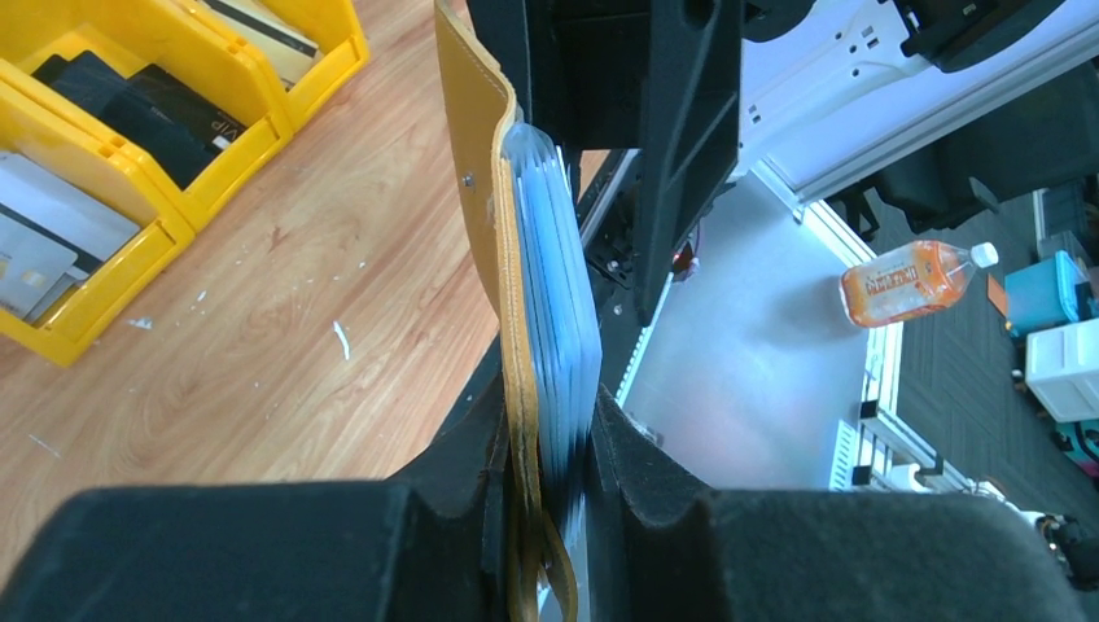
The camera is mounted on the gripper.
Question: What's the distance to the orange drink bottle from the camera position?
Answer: 797 mm

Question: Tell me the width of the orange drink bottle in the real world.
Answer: 102 mm

